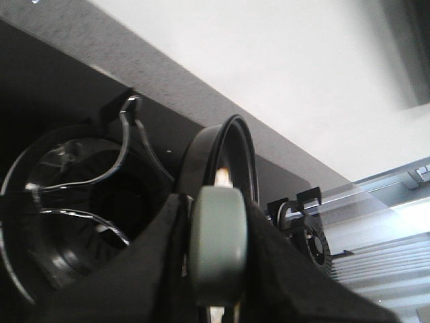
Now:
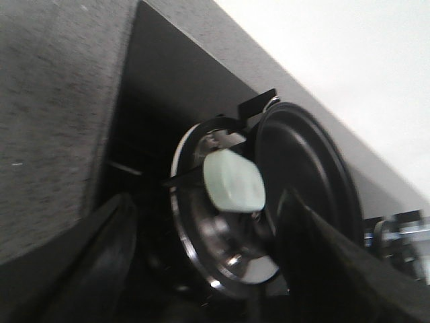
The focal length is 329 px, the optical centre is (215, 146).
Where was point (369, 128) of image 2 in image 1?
[271, 113]
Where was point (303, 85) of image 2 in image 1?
[196, 76]
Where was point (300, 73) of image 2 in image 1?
[190, 64]
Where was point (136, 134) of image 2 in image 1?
out of view
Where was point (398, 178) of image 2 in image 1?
[306, 156]
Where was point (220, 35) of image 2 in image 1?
[84, 29]
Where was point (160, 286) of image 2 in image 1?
out of view
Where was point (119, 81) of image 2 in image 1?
out of view
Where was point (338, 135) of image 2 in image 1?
hidden
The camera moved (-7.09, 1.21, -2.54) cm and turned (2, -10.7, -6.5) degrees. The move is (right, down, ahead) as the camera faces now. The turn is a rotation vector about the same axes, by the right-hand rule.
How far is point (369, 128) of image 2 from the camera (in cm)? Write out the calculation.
Same point in image 1: (271, 113)
Lens distortion: small
With the camera's turn undone = (271, 113) rotated by (-2, 10.7, 6.5) degrees = (340, 134)
Parallax in x = 340 - 369 = -29 px
Pixels from centre = 340 - 215 = 125 px
Depth = (focal length * move right - pixels from centre * move ahead) / parallax = (329 * (-7.09) - 125 * (-2.54)) / (-29) = (-2332.61 - (-317.5)) / (-29) = -2015.11 / (-29) = 69.5 cm
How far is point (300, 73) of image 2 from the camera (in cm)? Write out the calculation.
Same point in image 1: (190, 64)
Lens distortion: small
With the camera's turn undone = (190, 64) rotated by (-2, 10.7, 6.5) degrees = (260, 77)
Parallax in x = 260 - 300 = -40 px
Pixels from centre = 260 - 215 = 45 px
Depth = (focal length * move right - pixels from centre * move ahead) / parallax = (329 * (-7.09) - 45 * (-2.54)) / (-40) = (-2332.61 - (-114.3)) / (-40) = -2218.31 / (-40) = 55.5 cm
